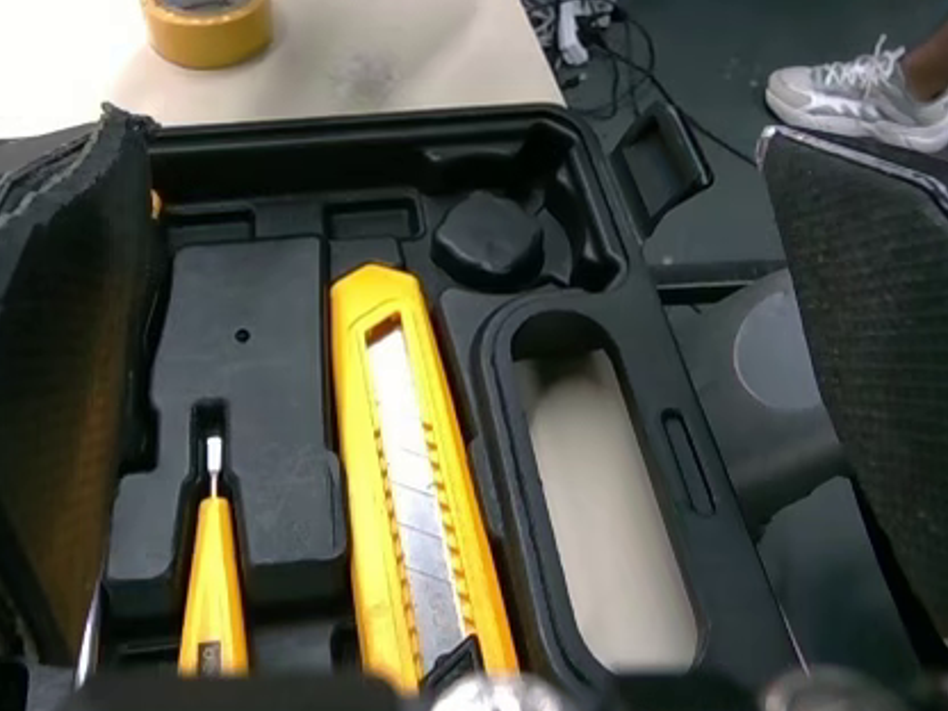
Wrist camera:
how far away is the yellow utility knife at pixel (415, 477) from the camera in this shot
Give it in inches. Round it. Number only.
9
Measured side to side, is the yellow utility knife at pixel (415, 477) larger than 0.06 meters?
No.
